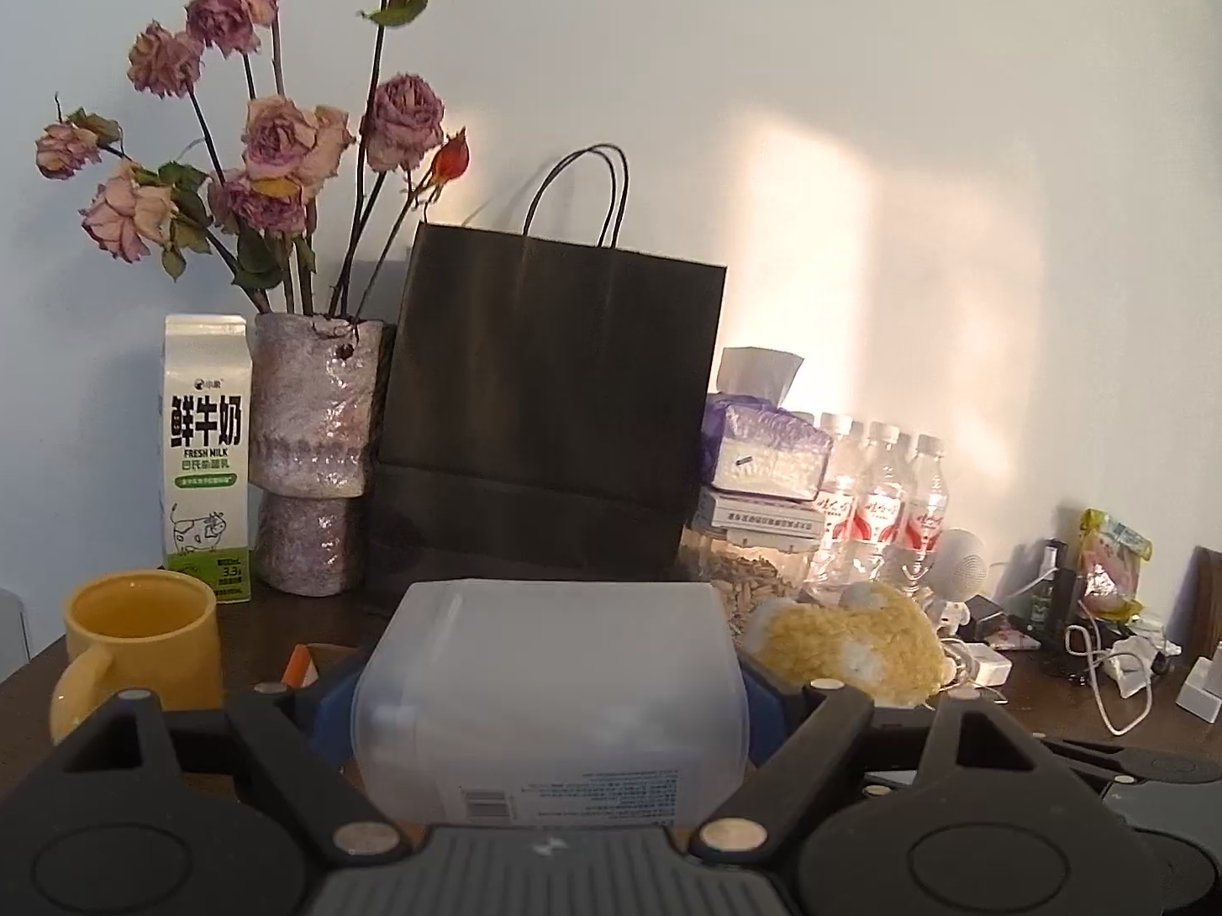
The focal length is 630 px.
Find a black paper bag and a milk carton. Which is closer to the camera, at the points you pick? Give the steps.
Black paper bag: pixel (548, 381), depth ~ 49.0 cm
Milk carton: pixel (208, 362), depth ~ 42.0 cm
Depths: 42.0 < 49.0
Closer: milk carton
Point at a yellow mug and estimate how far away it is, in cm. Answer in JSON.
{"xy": [142, 650], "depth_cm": 26.2}
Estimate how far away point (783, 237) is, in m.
0.561
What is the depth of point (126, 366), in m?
0.575
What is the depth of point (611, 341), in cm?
48.1
